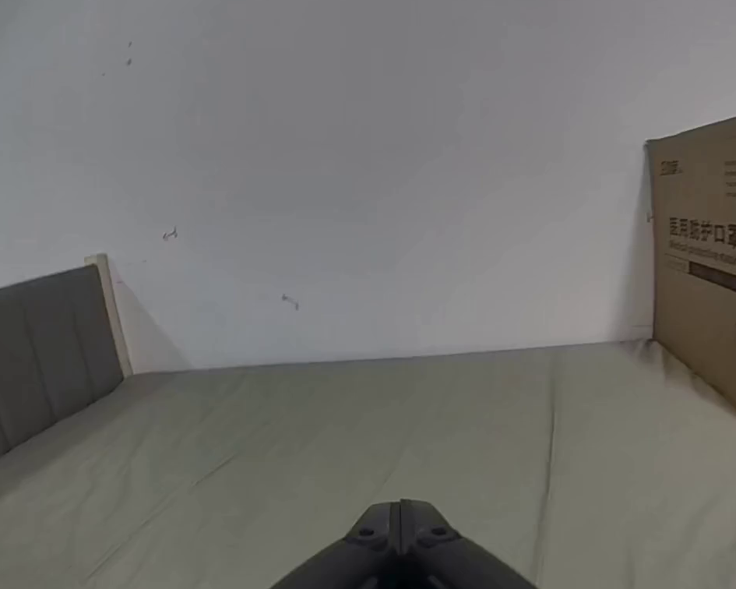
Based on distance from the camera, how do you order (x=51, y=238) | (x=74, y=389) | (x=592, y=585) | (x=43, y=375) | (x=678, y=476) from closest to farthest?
(x=592, y=585), (x=678, y=476), (x=43, y=375), (x=74, y=389), (x=51, y=238)

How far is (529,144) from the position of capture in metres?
0.970

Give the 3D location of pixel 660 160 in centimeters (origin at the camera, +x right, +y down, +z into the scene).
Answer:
(67.3, -32.7, 85.5)

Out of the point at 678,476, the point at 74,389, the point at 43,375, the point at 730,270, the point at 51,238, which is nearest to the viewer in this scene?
the point at 678,476

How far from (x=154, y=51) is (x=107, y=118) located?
0.246 meters

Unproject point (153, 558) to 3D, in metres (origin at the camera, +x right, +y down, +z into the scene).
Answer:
(-0.268, 0.314, 0.435)

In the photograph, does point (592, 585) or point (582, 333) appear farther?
point (582, 333)

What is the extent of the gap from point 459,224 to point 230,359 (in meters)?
0.724

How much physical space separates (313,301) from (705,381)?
0.936 meters

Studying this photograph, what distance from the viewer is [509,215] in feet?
3.315

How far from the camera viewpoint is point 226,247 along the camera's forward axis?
115.0 cm

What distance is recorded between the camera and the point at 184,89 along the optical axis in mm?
1086

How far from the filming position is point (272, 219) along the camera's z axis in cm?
111.4

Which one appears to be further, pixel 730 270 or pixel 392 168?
pixel 392 168

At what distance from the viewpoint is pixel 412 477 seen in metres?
0.570

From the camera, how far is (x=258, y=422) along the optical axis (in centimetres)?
80.6

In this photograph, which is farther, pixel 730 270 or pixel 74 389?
pixel 74 389

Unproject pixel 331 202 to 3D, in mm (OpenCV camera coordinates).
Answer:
(-91, -229, 1080)

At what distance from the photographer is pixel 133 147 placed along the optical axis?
114.2 centimetres

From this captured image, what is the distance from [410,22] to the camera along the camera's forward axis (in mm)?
960

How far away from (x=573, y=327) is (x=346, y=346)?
586 millimetres

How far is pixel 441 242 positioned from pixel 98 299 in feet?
3.247

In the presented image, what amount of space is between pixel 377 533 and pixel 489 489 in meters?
0.490
